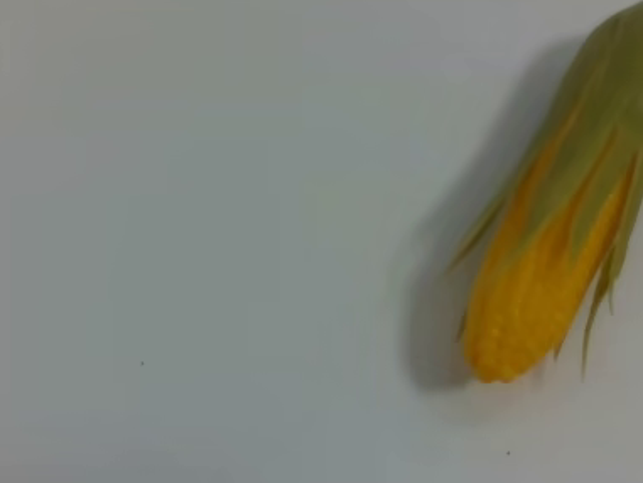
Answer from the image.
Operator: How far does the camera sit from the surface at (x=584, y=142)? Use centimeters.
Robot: Around 29 centimeters.
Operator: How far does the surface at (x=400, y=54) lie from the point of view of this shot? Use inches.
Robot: Around 14 inches.
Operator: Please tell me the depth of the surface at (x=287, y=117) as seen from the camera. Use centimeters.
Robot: Around 35 centimeters.
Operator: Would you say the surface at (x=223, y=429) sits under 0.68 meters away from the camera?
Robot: Yes.
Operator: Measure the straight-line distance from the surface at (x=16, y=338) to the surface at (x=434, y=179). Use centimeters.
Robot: Around 14 centimeters.
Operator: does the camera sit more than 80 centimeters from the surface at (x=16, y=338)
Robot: No.
